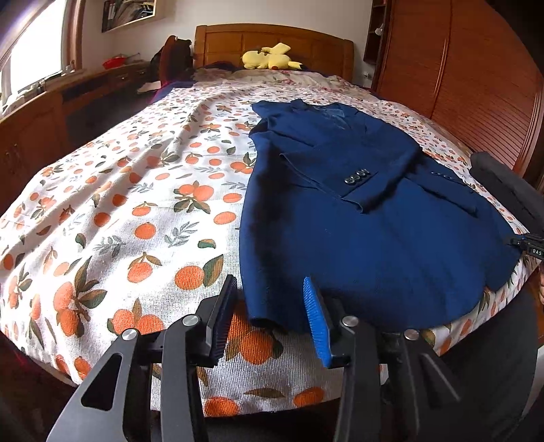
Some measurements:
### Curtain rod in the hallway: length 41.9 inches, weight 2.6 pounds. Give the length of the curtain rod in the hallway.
41.9 inches

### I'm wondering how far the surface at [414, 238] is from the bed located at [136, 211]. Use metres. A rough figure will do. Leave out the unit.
0.30

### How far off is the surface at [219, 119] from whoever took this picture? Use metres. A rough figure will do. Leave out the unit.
0.43

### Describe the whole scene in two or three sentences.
The view is of a bedroom, looking along a bed towards its brown wooden headboard. A dark blue garment lies across the patterned bedcover, and a yellow plush-looking object rests near the headboard. Wooden furniture stands on both sides, and black gripper parts reach in from the bottom and right edges.

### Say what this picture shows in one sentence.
A dark blue garment is laid out on a bed with a white cover patterned with orange fruit and leaves, with black gripper fingers at the bottom edge.

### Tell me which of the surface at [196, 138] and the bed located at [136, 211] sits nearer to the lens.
bed located at [136, 211]

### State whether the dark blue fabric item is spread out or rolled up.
Spread out

